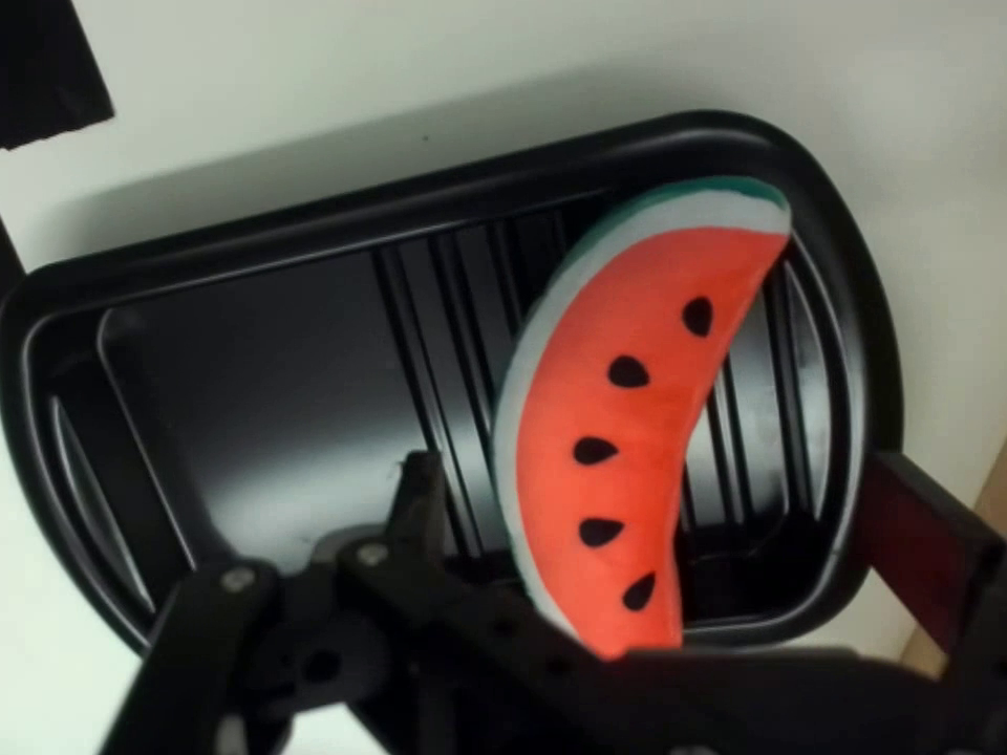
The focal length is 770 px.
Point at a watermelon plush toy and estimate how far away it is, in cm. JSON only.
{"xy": [656, 284], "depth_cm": 16.7}
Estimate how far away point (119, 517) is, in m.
0.250
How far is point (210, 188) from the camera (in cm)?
22.6
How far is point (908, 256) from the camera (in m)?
0.207
